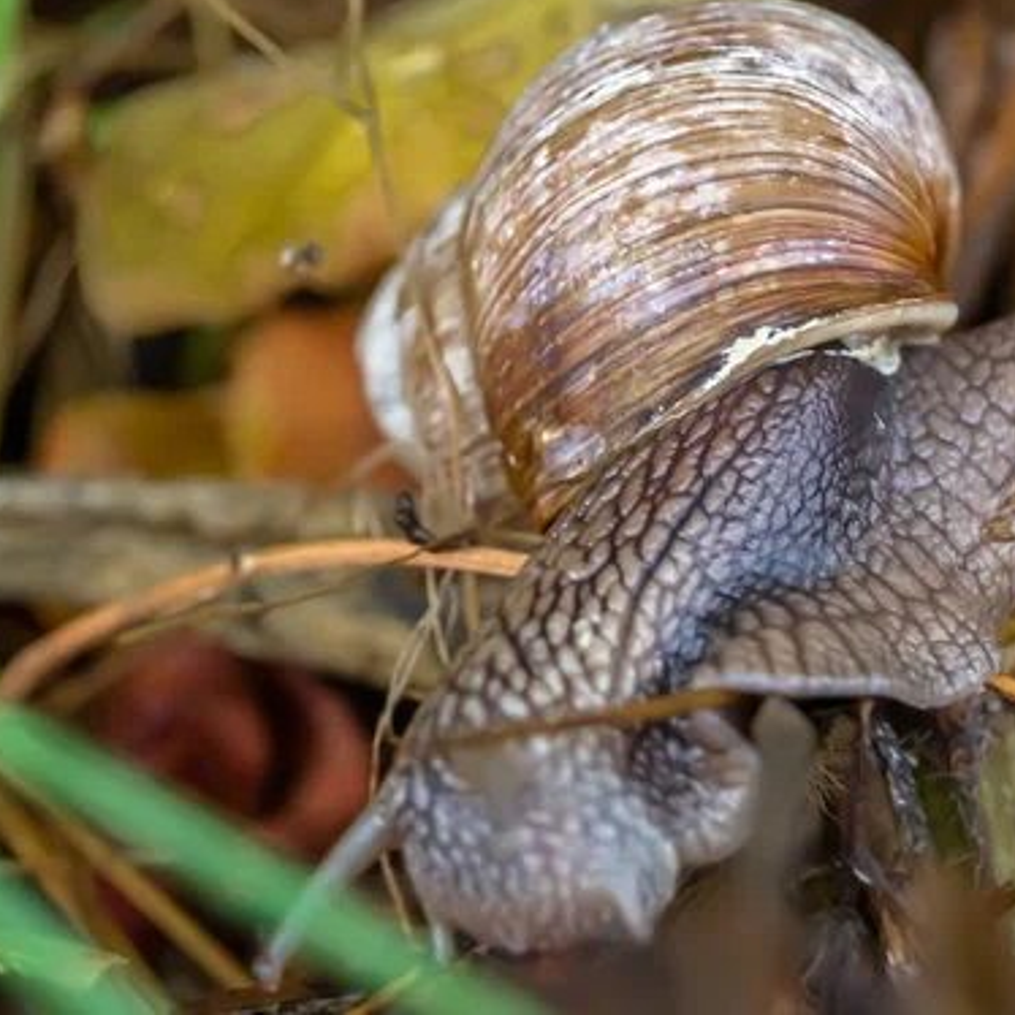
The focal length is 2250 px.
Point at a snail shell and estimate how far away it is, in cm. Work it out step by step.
Pixel: (663, 242)
Endpoints: (381, 416), (918, 85)
Size in pixels = √((918 − 381)² + (416 − 85)²) = 631 px
True size ≈ 3.6 cm
Distance = focal length × true size ÷ size in pixels = 2250 × 3.6 ÷ 631 = 12.8 cm
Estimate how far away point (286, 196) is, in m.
0.16
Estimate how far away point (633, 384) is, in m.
0.13
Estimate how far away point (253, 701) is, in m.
0.16
